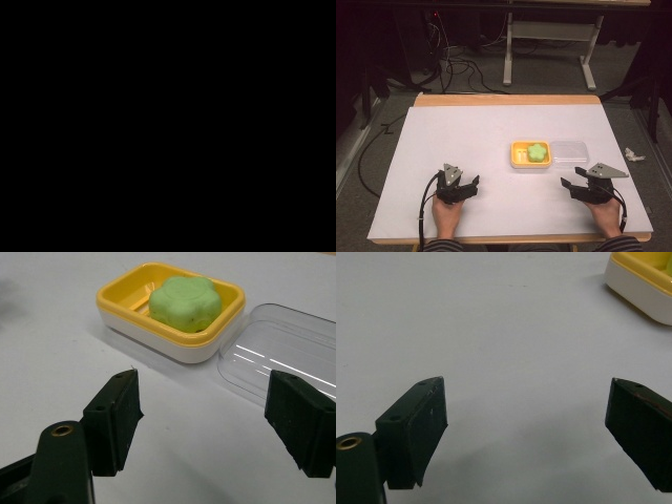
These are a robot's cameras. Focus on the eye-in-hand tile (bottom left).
(1) Give an estimate of the distance between the green soap seen at <186, 301> and the spot at pixel <178, 488>. I need it in centimetres. Return JSON.
Solution: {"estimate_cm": 14}
(2) Tell me how far into the scene the green soap seen at <186, 301> sits, measured from the camera. I need it in centimetres. Return JSON.
Solution: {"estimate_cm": 19}
(3) Depth estimate for the spot at pixel <298, 366>, please. I need it in centimetres. Return JSON.
Solution: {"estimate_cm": 19}
(4) Please determine how far apart the spot at pixel <133, 305> and the spot at pixel <271, 340> are. I need it in centimetres. Return JSON.
Solution: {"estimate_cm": 15}
(5) How far apart are the spot at pixel <310, 373> and the spot at pixel <68, 385> in real space, point to point (centimetres)? Return JSON.
Solution: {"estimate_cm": 21}
(6) Which one is deeper in the image, the spot at pixel <310, 373> or the spot at pixel <271, 340>? Return JSON.
Solution: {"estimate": "spot at pixel <271, 340>"}
